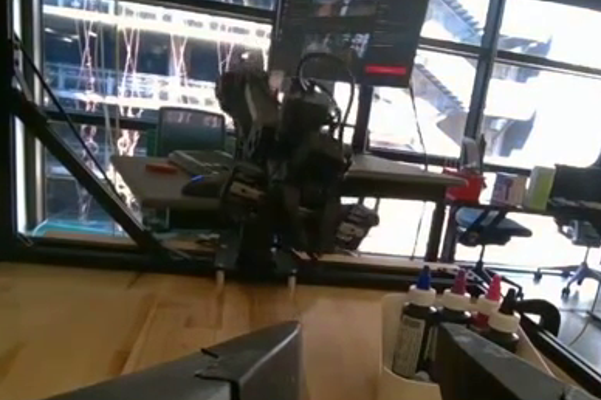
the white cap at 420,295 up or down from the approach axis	down
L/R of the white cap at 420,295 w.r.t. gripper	right
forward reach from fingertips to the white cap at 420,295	36.3 cm
